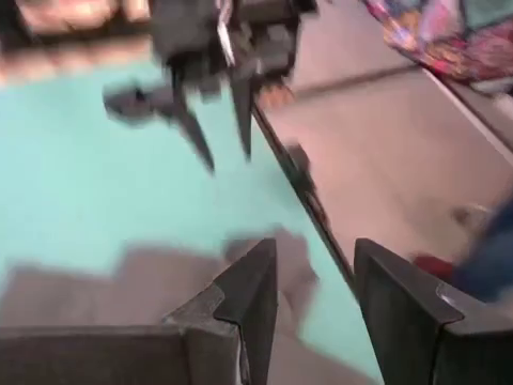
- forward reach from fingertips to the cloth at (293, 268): 13 inches
